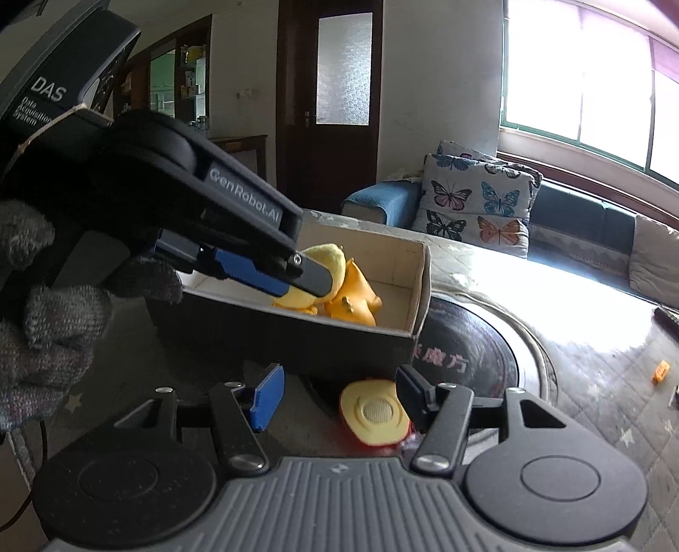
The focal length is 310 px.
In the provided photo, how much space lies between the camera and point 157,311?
0.285 m

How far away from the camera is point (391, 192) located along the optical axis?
1408 mm

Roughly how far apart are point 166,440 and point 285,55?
263.0cm

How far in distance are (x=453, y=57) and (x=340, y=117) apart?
1.078m

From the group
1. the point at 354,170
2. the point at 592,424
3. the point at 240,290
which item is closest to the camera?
the point at 592,424

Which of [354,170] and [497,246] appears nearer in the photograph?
[497,246]

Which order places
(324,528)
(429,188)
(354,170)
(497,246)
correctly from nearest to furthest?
1. (324,528)
2. (497,246)
3. (429,188)
4. (354,170)

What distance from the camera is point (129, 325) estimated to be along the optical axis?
1.026 ft

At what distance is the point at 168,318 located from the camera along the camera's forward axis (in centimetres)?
28.3

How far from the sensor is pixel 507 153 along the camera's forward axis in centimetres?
178.5

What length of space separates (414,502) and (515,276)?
49.5cm

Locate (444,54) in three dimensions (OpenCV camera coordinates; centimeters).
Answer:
(65.0, -146.3, 143.9)

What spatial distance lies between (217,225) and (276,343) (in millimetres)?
158

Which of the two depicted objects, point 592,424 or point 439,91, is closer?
point 592,424

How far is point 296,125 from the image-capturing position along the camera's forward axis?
90.24 inches

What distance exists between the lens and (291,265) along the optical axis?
0.509 feet

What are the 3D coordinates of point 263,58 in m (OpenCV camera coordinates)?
(-0.599, -1.879, 1.960)

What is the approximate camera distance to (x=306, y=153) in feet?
7.961

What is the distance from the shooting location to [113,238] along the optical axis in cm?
10.6

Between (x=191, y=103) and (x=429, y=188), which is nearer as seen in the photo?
(x=429, y=188)

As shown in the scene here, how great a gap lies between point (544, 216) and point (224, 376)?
5.912 feet

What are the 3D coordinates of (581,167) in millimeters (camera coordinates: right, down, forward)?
(1811, -941, 1691)

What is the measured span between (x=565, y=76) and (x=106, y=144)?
114.33 inches
